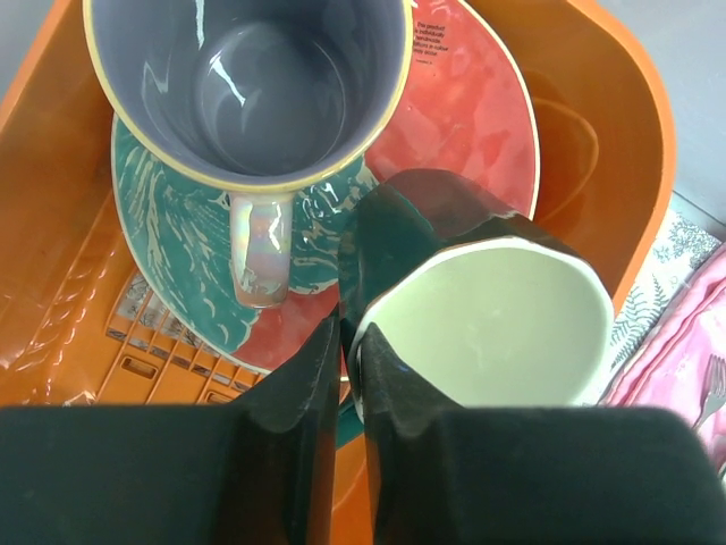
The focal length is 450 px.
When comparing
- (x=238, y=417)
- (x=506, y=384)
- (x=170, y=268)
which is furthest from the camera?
(x=170, y=268)

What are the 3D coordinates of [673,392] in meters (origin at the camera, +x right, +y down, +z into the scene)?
(0.308, 0.111, 0.424)

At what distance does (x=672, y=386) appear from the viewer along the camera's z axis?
42.2 centimetres

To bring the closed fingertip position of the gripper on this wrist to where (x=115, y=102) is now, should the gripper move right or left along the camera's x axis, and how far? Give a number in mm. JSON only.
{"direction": "left", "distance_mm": 61}

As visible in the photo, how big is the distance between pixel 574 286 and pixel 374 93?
0.081 meters

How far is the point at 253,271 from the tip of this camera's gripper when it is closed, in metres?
0.038

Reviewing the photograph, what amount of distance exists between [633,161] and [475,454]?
251mm

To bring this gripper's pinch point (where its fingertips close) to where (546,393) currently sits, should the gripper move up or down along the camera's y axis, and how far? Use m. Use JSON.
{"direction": "down", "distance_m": 0.021}

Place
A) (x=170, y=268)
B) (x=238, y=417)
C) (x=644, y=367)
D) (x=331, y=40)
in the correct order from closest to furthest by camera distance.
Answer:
(x=238, y=417) < (x=331, y=40) < (x=170, y=268) < (x=644, y=367)

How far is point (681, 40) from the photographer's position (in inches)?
10.80

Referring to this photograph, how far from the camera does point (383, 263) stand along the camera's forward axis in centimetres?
12.8

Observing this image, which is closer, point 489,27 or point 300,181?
point 300,181

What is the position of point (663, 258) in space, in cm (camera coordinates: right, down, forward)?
(29.5, -1.7, 42.0)

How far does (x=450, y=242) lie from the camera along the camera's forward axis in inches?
4.65

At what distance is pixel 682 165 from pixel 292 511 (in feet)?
1.502

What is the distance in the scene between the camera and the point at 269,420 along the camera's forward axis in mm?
69

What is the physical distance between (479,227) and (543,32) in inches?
6.18

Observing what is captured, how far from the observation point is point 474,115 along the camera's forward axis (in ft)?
0.770

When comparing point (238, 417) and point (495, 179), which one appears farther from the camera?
point (495, 179)

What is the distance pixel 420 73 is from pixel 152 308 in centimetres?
23.5

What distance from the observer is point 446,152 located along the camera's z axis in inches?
9.41

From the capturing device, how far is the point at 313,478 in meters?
0.079

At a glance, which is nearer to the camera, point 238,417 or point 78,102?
point 238,417

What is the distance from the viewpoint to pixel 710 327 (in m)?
0.424

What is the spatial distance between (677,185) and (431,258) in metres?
0.421

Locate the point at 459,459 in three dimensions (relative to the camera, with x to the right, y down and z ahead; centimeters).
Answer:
(0.8, 1.4, 3.5)

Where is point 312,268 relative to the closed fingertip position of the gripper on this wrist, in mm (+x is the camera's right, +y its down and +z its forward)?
(-21, -22, 92)
